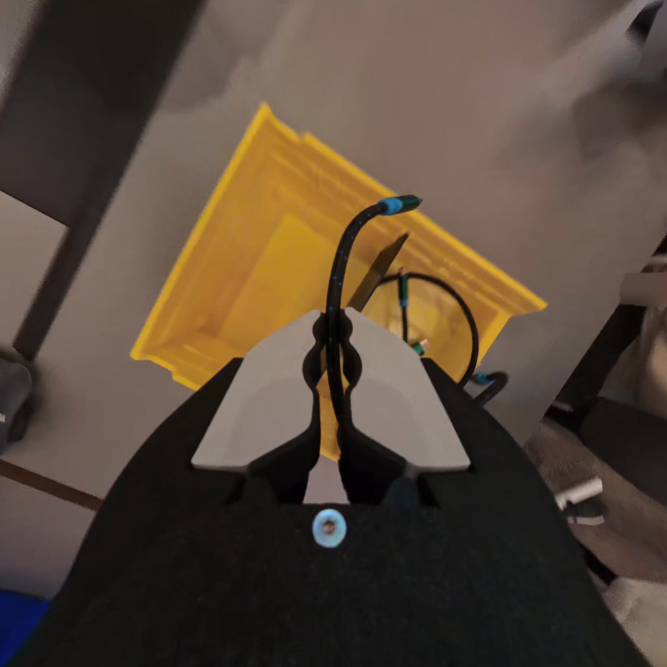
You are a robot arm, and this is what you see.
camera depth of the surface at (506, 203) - 13.0 inches.
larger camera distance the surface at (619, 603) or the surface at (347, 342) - The surface at (619, 603).
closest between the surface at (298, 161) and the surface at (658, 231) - The surface at (298, 161).
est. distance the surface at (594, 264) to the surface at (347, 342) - 16.5 inches.
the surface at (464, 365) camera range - 12.2 inches.
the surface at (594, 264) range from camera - 13.9 inches.
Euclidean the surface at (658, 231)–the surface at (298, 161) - 17.9 inches.
